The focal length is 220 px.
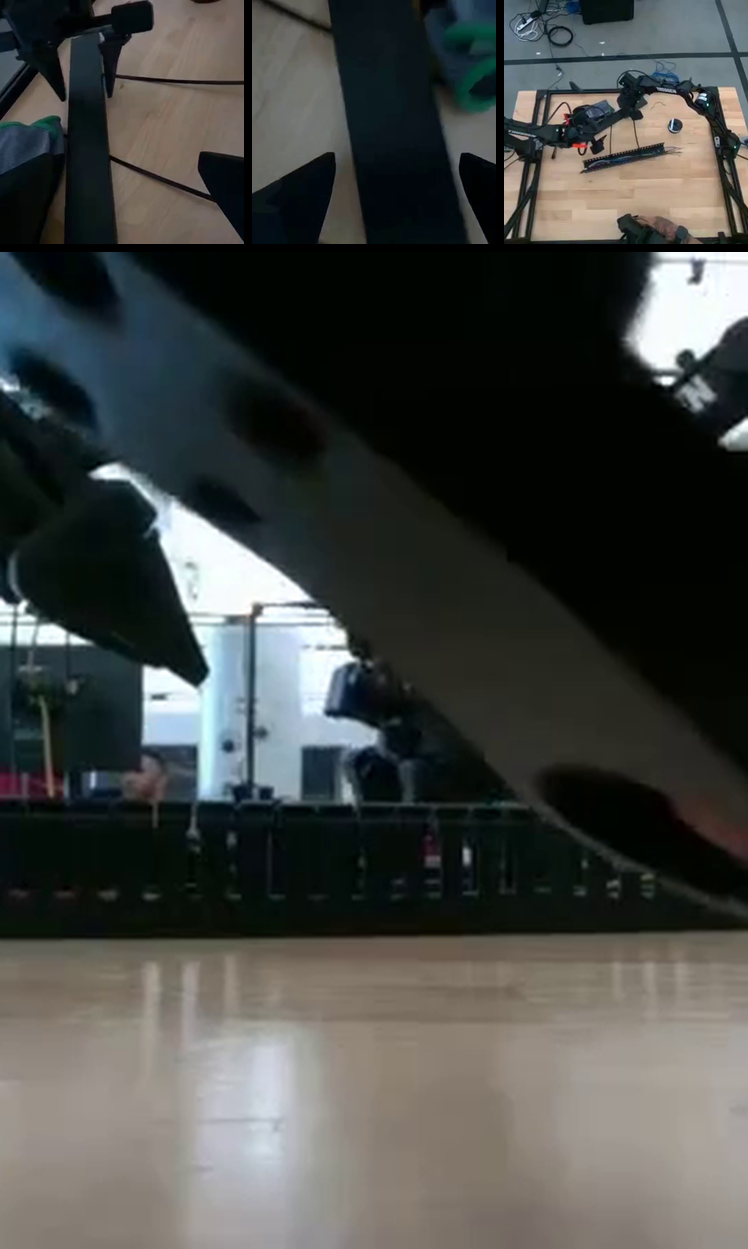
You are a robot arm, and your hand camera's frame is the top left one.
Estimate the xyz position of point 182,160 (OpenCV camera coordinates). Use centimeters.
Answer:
(6.2, 3.9, 22.7)

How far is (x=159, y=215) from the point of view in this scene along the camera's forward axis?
0.672 feet

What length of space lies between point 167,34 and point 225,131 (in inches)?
7.05

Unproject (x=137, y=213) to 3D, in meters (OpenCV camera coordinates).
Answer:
(0.015, 0.088, 0.210)

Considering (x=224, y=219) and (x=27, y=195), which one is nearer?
(x=27, y=195)

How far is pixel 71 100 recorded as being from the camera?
30.0 centimetres

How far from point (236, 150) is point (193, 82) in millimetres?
97

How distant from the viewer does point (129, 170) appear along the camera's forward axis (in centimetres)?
23.6

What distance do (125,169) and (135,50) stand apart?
0.188 m

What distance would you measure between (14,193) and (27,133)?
0.190m

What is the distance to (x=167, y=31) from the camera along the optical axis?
34.0cm

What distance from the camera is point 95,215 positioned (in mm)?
214

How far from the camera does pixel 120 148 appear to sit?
0.252m

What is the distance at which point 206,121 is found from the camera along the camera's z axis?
244mm

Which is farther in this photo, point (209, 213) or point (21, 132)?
point (21, 132)

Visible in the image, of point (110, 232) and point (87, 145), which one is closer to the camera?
point (110, 232)

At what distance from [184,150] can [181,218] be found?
68mm

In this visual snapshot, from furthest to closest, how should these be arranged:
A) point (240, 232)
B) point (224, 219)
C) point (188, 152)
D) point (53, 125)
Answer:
point (53, 125) → point (188, 152) → point (224, 219) → point (240, 232)

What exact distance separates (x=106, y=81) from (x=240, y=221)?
0.212m

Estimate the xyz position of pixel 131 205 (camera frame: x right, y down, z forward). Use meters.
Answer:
(0.009, 0.082, 0.216)

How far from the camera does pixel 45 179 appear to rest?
0.298ft

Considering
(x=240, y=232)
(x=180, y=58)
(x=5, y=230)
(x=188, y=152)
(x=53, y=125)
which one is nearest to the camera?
(x=5, y=230)

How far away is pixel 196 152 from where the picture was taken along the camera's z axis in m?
0.229
